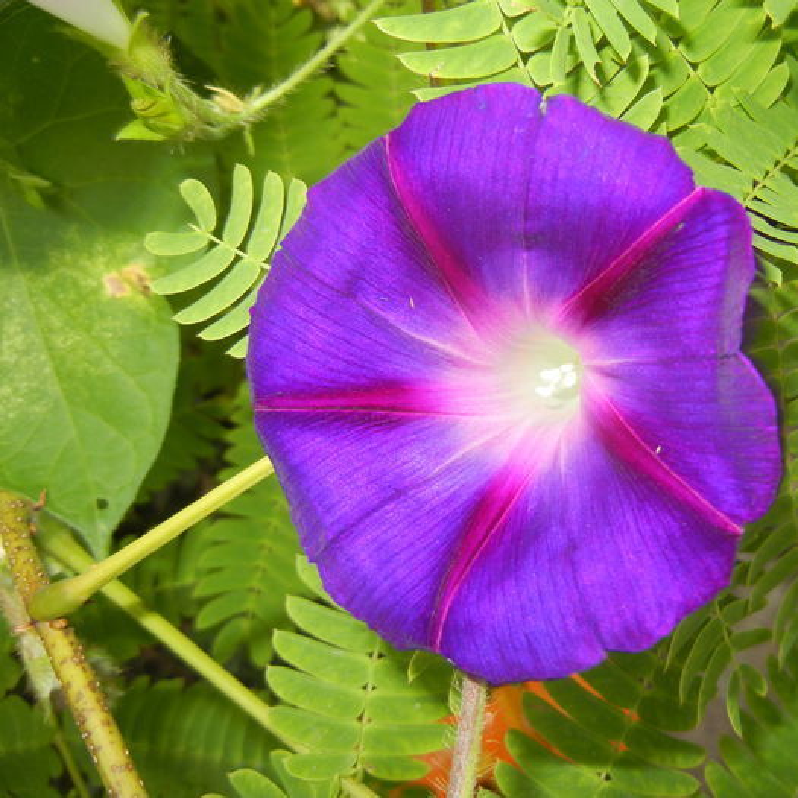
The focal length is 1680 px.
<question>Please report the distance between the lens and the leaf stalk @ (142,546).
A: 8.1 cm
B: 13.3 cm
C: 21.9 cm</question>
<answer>C</answer>
